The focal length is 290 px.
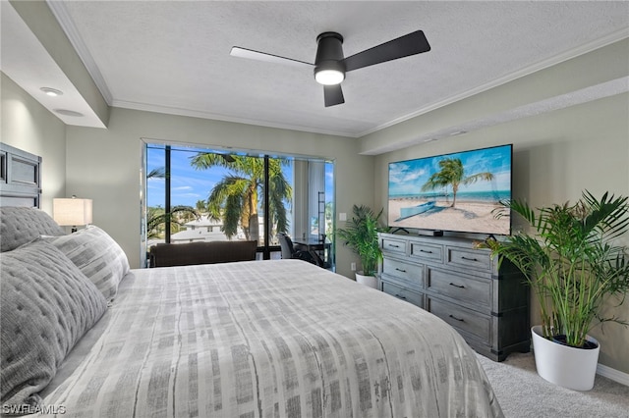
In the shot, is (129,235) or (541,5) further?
(129,235)

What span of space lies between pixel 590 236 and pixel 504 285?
2.37 ft

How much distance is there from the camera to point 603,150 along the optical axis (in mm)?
2359

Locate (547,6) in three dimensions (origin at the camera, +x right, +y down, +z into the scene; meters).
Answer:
(1.37, -1.19, 1.73)

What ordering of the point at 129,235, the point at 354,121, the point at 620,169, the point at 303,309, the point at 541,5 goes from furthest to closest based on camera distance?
the point at 354,121 > the point at 129,235 > the point at 620,169 > the point at 541,5 > the point at 303,309

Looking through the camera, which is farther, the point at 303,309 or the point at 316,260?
the point at 316,260

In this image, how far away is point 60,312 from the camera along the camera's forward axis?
997mm

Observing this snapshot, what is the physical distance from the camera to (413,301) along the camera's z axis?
338cm

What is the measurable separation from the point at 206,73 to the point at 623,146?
3.44m

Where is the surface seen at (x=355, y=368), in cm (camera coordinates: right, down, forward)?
(15, 58, 107)

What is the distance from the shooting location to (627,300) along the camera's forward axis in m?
2.23

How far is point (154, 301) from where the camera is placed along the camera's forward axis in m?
1.57

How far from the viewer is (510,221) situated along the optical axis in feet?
9.06

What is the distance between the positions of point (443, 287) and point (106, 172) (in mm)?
3924

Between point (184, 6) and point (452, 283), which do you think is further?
point (452, 283)

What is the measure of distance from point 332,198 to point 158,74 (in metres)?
2.90

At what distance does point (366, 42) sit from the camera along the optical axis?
6.97 ft

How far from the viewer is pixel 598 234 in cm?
225

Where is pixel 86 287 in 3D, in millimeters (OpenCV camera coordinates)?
(-992, 341, 1281)

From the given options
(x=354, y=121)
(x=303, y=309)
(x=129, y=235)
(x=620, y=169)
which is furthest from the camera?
(x=354, y=121)

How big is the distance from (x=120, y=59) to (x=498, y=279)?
3.67 meters

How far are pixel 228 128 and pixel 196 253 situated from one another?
1.71 meters

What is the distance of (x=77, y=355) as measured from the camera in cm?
99
